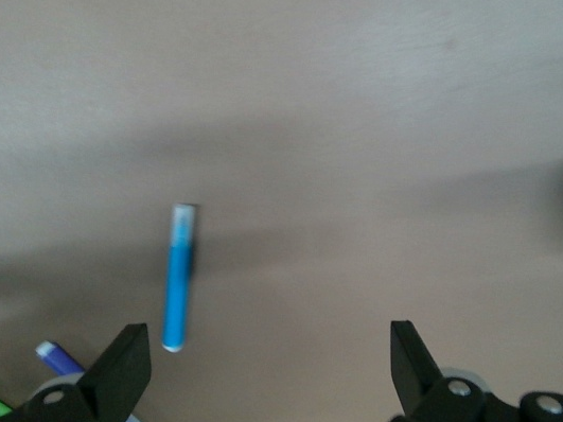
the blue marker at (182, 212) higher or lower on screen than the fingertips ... Higher
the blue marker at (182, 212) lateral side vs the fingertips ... Left
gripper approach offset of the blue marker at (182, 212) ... 18 cm
